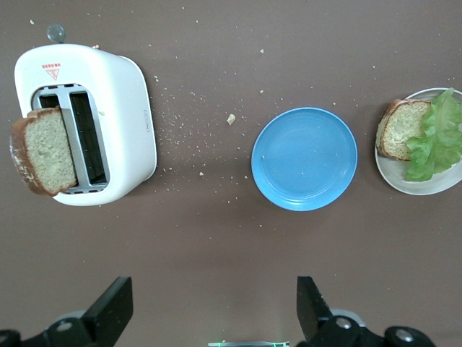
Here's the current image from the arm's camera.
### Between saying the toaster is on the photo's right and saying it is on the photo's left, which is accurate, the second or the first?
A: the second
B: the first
A: the second

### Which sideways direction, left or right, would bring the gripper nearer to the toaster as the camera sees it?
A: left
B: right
A: left

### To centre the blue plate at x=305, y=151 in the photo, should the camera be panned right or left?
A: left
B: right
B: right

